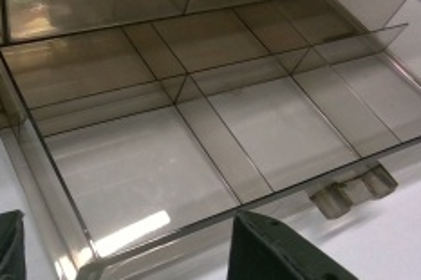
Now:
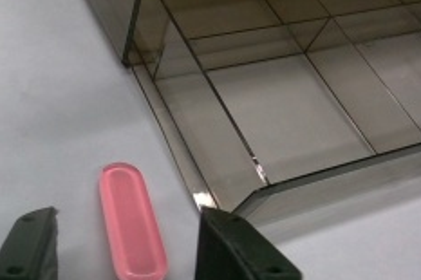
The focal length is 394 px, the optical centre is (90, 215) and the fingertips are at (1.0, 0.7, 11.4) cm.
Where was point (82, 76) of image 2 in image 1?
out of view
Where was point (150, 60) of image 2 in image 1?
[16, 123]
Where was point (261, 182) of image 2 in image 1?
[89, 257]
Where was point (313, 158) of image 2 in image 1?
[180, 210]
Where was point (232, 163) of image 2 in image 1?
[77, 232]
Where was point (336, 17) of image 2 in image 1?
[194, 73]
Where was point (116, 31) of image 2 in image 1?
out of view
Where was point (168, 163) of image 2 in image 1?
[32, 228]
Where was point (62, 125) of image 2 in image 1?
out of view
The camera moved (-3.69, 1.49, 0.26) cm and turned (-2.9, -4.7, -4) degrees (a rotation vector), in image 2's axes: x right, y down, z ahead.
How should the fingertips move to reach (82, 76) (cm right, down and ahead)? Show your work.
In image 1: out of view, so can't triangulate
Estimated depth: about 15.3 cm
Right of the camera = (x - centre x) * depth / focal length = (82 - 90) * 15.3 / 394 = -0.3 cm
Down from the camera = (y - centre y) * depth / focal length = (76 - 215) * 15.3 / 394 = -5.4 cm
Offset = (right, down, depth) - fingertips = (-0.3, -5.4, 15.3) - (1.0, 0.7, 11.4) = (-1.3, -6.1, 3.9) cm
Between the fingers? no
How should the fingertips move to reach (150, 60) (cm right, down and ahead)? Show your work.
In image 1: (16, 123)
Lens distortion: small
With the camera's turn undone = (16, 123) rotated by (2.9, 4.7, 4) degrees = (56, 99)
Parallax in x = 56 - 150 = -94 px
Pixels from centre = 56 - 90 = -34 px
Depth = (focal length * move right - pixels from centre * move ahead) / parallax = (394 * (-3.69) - (-34) * 0.26) / (-94) = (-1453.86 - (-8.84)) / (-94) = -1445.02 / (-94) = 15.4 cm
Right of the camera = (x - centre x) * depth / focal length = (150 - 90) * 15.4 / 394 = 2.3 cm
Down from the camera = (y - centre y) * depth / focal length = (60 - 215) * 15.4 / 394 = -6.1 cm
Offset = (right, down, depth) - fingertips = (2.3, -6.1, 15.4) - (1.0, 0.7, 11.4) = (1.3, -6.8, 4.0) cm
Between the fingers? no
